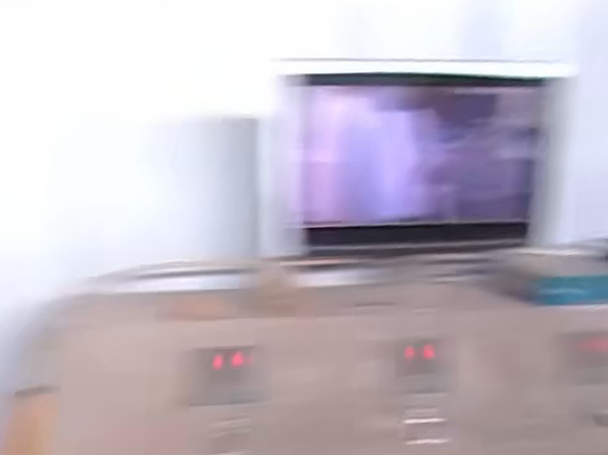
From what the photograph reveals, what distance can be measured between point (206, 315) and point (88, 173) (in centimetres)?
86.7

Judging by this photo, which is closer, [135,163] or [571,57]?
[571,57]

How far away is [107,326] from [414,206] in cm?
45.2

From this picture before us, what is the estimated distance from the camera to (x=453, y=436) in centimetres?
96.7

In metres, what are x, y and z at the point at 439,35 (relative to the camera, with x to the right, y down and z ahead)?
(0.288, -0.408, 1.613)

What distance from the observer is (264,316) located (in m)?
0.99

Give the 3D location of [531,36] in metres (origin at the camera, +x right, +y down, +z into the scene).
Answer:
(0.431, -0.363, 1.436)

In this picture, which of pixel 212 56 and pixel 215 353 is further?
pixel 212 56

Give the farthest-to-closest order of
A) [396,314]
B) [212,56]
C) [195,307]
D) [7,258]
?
1. [212,56]
2. [7,258]
3. [195,307]
4. [396,314]

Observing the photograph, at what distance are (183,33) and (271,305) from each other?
3.568 feet

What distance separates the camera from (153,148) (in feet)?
5.88

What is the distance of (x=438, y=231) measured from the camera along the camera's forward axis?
3.486 ft

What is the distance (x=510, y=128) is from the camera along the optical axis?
1030mm

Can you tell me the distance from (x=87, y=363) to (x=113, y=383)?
0.05 metres

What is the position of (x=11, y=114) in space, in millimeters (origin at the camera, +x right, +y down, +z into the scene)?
(-636, -246, 1697)

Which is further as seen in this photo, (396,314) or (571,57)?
(571,57)

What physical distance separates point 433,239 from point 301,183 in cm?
20.3

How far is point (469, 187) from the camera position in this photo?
3.456 feet

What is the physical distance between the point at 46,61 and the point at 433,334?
1212mm

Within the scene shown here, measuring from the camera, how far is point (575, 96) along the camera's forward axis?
1.34 m

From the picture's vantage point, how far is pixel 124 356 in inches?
40.29

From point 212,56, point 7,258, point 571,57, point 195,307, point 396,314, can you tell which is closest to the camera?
point 396,314

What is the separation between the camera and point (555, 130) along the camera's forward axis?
53.18 inches
